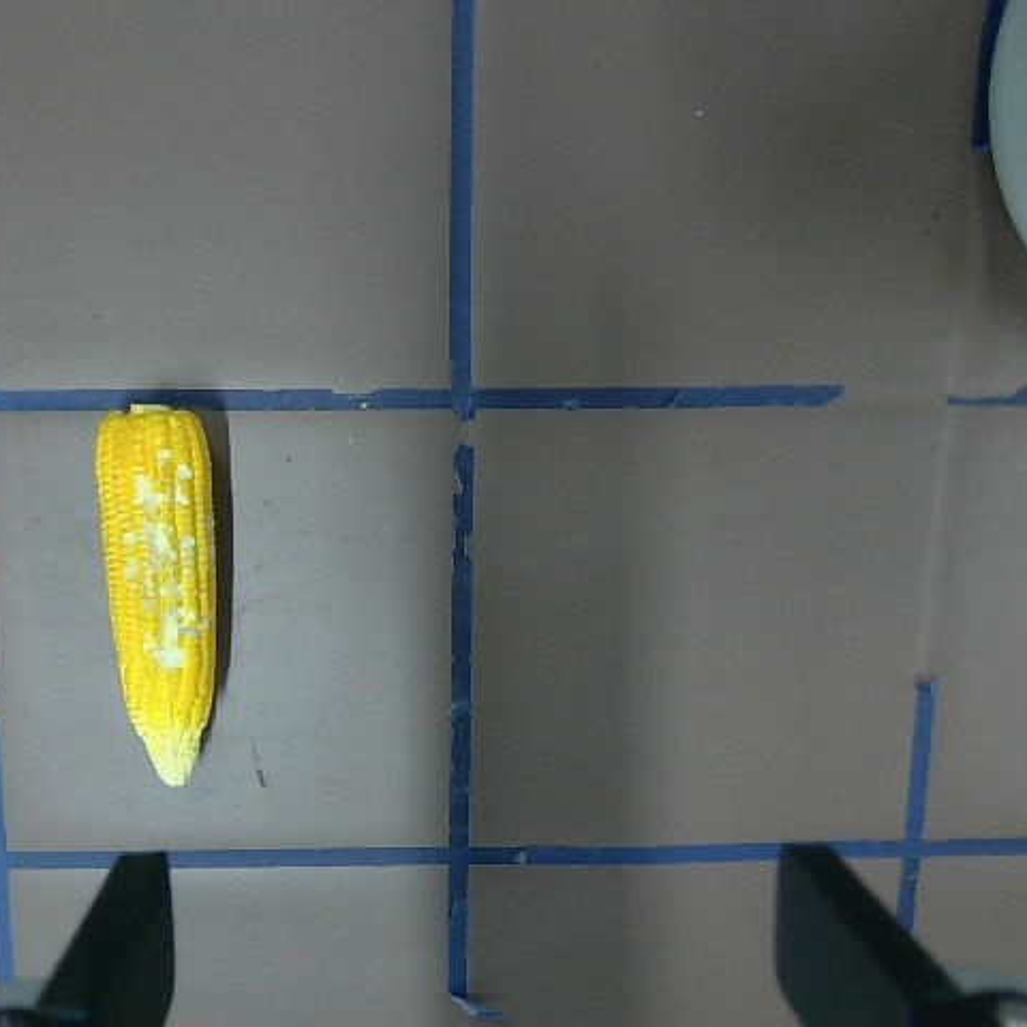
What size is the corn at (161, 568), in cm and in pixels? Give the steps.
Physical span ≈ 18.2 cm
Edges: (147, 408), (181, 783)
Apparent span = sqrt((181 - 147)^2 + (783 - 408)^2) = 377 px
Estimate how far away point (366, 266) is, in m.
0.466
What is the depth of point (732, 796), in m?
0.517
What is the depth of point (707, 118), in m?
0.457
